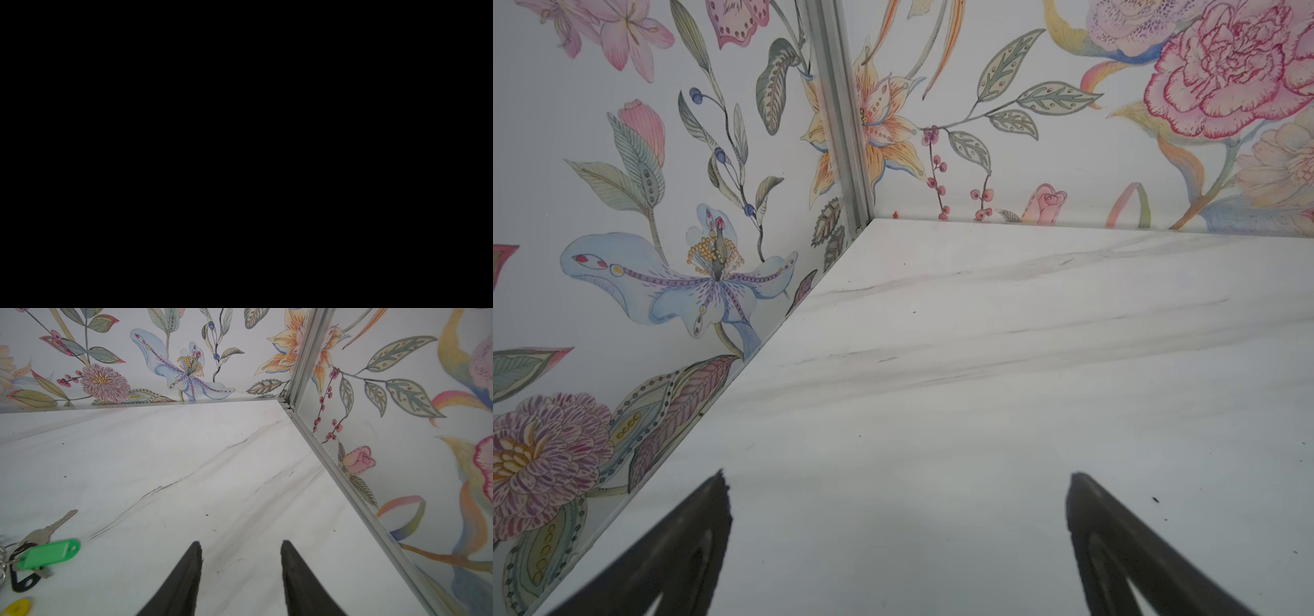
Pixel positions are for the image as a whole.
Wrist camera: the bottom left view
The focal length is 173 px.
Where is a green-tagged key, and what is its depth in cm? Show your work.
Position in the image: (48, 554)
Endpoints: (45, 544), (51, 564)
Apparent size = sqrt((51 - 45)^2 + (564 - 544)^2) = 21 px
Actual size: about 2.2 cm
Distance = focal length * actual size / apparent size = 173 * 2.2 / 21 = 18.1 cm
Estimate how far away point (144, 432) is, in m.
0.33
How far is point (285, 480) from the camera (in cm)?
29.2
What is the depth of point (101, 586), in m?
0.18
